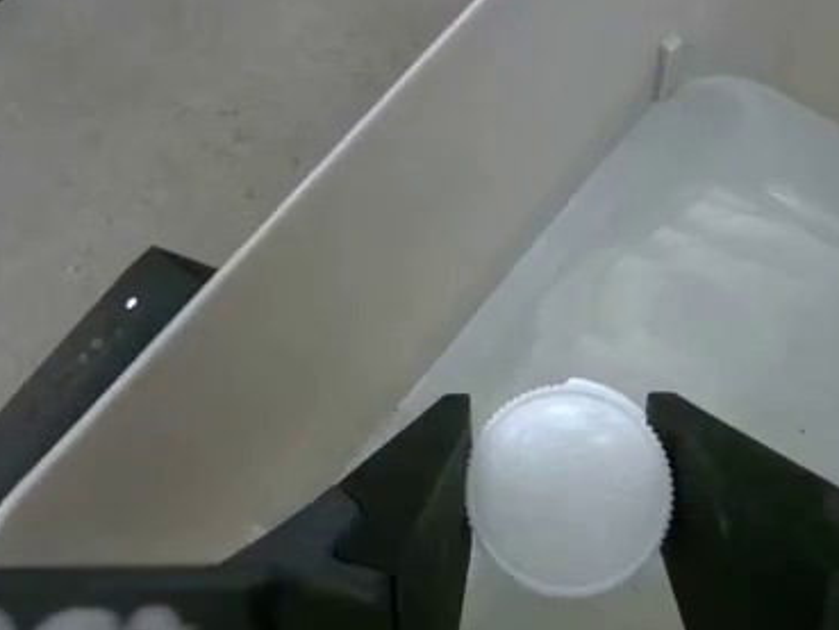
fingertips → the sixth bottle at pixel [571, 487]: 0.9 in
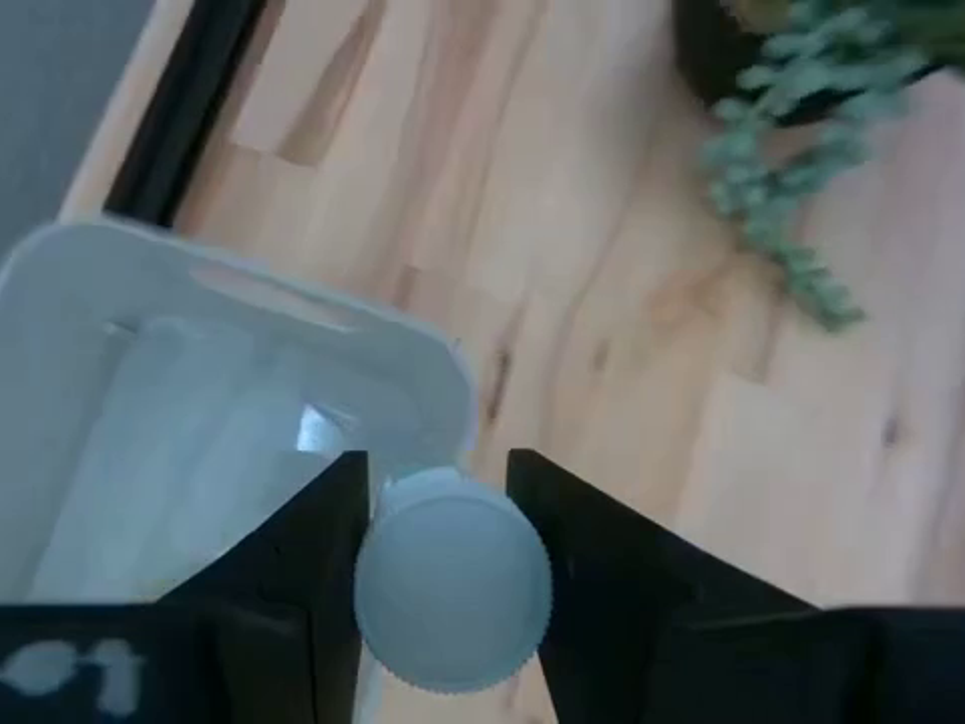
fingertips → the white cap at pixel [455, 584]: 1.2 in
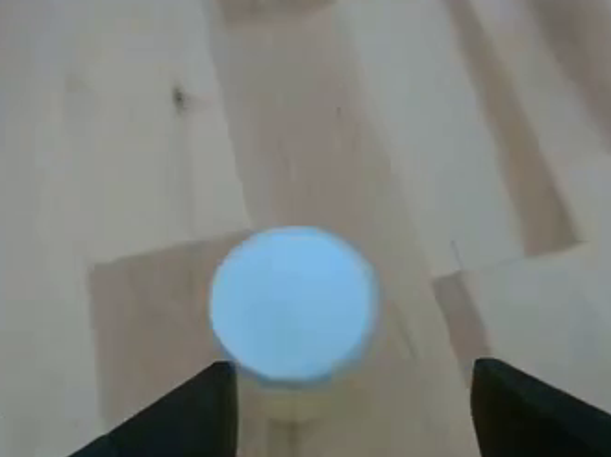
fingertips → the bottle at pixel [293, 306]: 0.9 in
